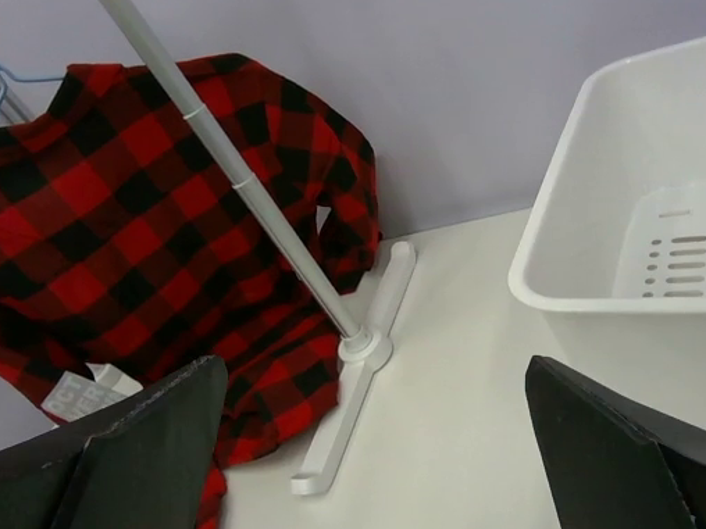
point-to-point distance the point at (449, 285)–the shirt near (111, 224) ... 0.385 m
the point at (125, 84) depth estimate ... 0.538 m
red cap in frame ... No
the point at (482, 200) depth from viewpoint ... 0.761 m
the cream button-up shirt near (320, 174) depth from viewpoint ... Cream button-up shirt not found
